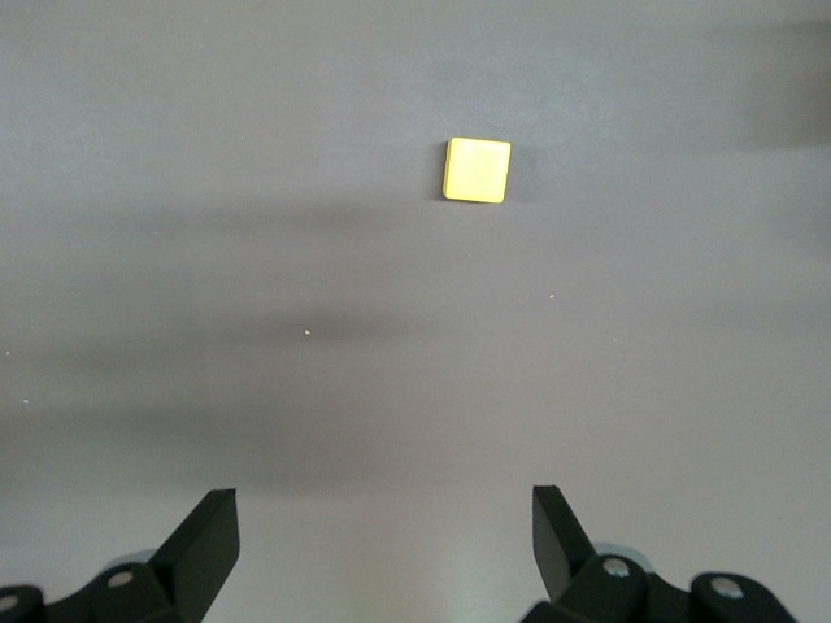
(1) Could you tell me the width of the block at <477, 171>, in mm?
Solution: 54
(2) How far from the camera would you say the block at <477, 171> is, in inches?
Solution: 16.5
